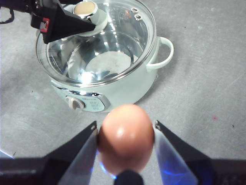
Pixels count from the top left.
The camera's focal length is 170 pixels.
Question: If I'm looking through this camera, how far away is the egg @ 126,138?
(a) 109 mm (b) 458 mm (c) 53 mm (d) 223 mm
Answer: a

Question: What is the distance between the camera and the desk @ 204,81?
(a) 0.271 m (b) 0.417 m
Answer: b

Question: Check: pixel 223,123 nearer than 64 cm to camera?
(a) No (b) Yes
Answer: b

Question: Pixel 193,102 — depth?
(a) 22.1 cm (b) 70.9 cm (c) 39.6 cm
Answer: c

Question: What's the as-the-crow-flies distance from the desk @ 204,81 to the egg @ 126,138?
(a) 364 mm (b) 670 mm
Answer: a

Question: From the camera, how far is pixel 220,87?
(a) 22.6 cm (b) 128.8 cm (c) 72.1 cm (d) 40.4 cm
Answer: d

